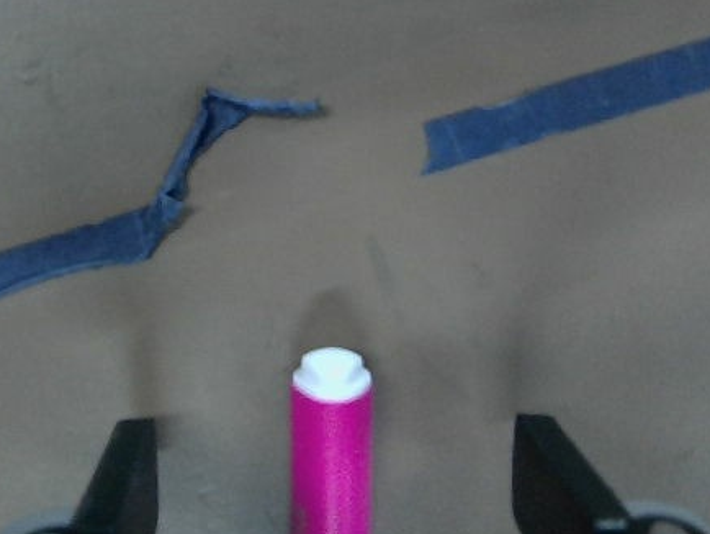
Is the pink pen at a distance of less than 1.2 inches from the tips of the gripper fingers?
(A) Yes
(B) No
A
